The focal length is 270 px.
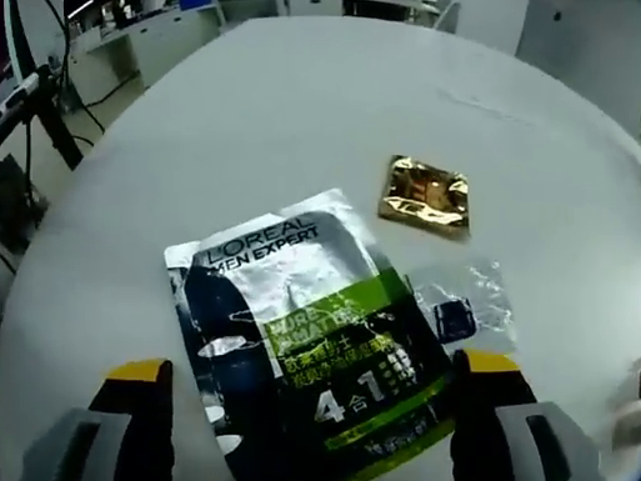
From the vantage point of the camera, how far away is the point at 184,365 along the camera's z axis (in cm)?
11.3

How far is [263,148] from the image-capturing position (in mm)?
204

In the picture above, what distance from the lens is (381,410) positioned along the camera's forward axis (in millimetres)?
103

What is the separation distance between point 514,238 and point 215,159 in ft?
0.793

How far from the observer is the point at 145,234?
157mm

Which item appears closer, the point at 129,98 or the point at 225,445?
the point at 225,445

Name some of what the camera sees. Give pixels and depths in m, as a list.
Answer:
- glossy foil sachet [310,360]: 0.116 m
- smooth matt white table [279,109]: 0.240 m

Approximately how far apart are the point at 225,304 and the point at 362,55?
1.365 ft

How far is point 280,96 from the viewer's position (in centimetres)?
25.7

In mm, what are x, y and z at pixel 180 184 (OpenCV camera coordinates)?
(-109, -44, 183)

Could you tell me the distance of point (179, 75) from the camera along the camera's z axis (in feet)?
1.079

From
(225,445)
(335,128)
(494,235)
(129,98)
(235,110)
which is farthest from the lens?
(129,98)

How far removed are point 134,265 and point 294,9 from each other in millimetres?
2180

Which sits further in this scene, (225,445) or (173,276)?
(173,276)

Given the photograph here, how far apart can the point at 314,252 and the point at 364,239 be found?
31 mm

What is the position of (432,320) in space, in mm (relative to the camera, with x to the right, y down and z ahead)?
(60, 43, 128)

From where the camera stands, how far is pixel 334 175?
186mm

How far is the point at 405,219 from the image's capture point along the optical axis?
0.165m
